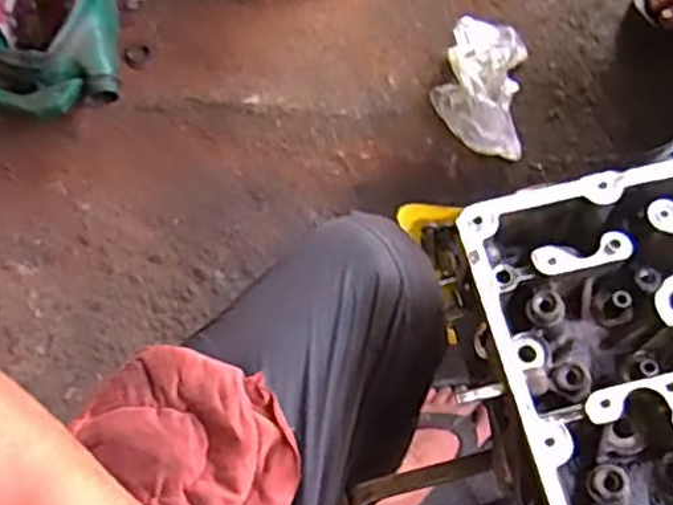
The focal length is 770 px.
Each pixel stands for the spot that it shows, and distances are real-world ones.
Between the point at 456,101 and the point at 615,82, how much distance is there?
28.7 cm

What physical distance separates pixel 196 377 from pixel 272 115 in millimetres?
690

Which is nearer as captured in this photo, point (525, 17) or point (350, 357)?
point (350, 357)

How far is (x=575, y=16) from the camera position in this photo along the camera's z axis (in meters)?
1.230

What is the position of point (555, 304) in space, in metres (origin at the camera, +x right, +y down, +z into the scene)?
(0.126, 0.030, 0.437)

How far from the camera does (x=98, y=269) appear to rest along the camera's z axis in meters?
1.044

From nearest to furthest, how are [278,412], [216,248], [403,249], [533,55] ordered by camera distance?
[278,412], [403,249], [216,248], [533,55]

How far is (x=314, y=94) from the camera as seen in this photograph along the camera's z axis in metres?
1.110

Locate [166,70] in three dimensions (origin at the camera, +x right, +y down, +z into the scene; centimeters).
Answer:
(-24.1, -25.6, 113.3)

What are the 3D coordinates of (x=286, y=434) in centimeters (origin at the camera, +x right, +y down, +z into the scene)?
(-3.0, 10.9, 45.5)

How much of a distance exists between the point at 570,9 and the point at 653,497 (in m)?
0.982

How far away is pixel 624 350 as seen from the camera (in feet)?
1.494

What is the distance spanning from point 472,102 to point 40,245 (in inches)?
24.33

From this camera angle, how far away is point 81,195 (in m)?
1.096

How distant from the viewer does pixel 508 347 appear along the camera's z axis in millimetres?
419

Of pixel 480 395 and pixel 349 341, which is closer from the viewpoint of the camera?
pixel 480 395

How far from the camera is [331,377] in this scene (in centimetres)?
48.9

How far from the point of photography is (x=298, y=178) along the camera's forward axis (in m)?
1.105

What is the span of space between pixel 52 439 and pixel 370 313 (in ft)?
0.750

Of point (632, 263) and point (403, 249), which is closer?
point (632, 263)

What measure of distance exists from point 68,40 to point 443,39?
0.513 metres

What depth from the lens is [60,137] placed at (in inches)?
44.29

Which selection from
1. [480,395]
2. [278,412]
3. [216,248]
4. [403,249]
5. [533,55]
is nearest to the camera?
[480,395]
